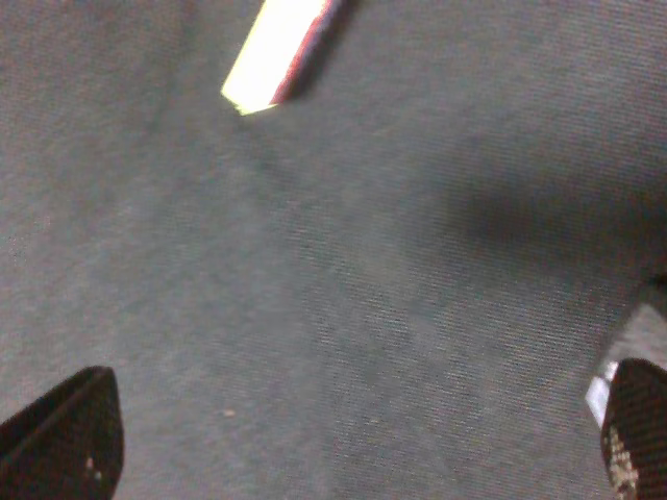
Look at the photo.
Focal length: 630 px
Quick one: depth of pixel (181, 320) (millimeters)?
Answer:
From the lens, pixel (181, 320) is about 290 millimeters away.
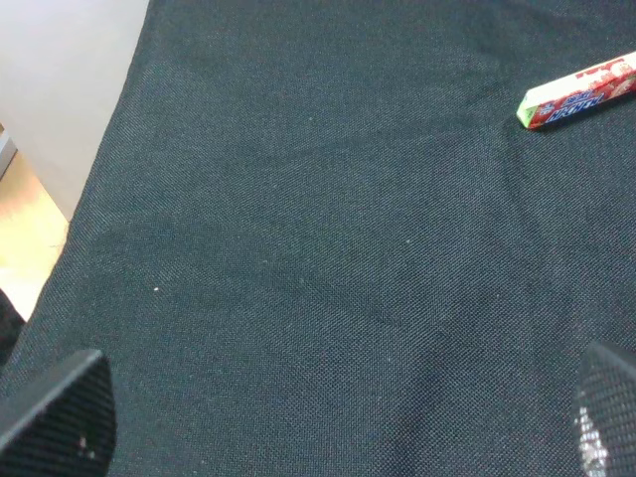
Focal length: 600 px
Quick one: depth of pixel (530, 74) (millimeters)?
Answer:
From the lens, pixel (530, 74) is about 502 millimeters away.
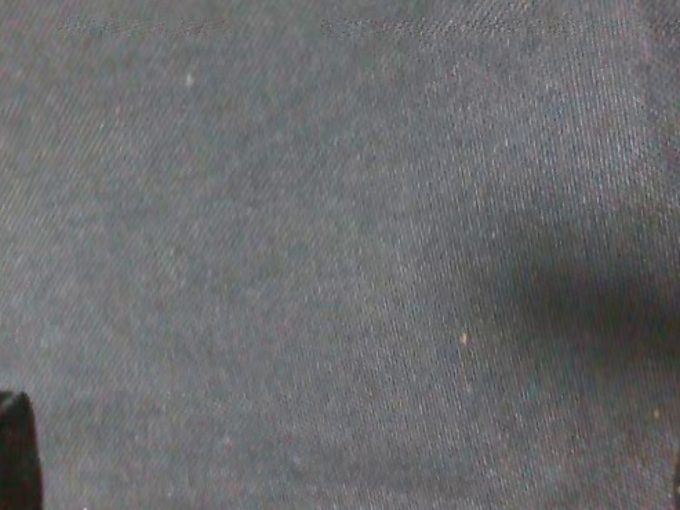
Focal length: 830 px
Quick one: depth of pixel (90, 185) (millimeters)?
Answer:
From the lens, pixel (90, 185) is about 301 millimeters away.
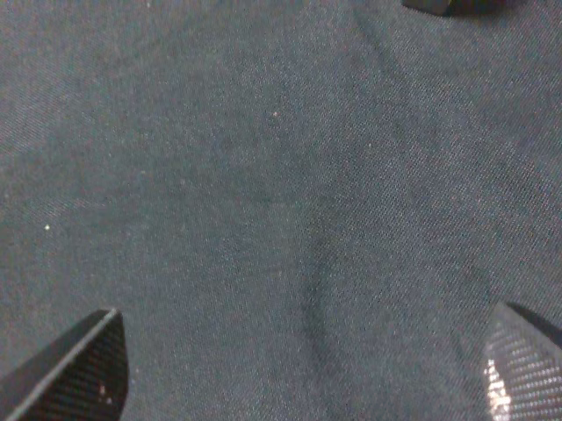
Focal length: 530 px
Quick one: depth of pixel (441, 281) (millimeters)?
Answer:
From the lens, pixel (441, 281) is about 336 millimeters away.
